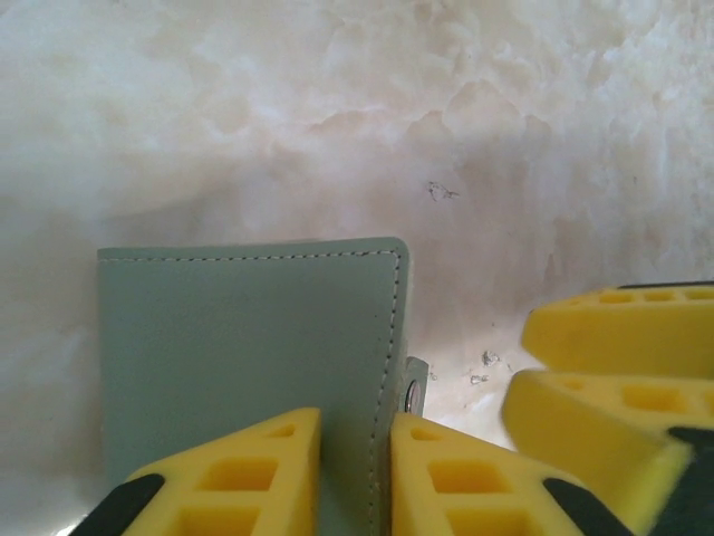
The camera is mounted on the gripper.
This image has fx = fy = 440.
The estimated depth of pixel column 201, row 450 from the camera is seventy-one millimetres.
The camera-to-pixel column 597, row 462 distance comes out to eighty-one millimetres.
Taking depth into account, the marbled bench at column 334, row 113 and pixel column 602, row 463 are one hundred twenty millimetres apart.
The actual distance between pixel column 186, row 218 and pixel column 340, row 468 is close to seventy-six millimetres.
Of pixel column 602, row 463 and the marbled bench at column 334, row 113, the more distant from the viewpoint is the marbled bench at column 334, row 113.
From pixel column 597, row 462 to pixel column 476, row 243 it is one hundred nine millimetres.
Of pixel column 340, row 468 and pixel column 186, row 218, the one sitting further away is pixel column 186, row 218.
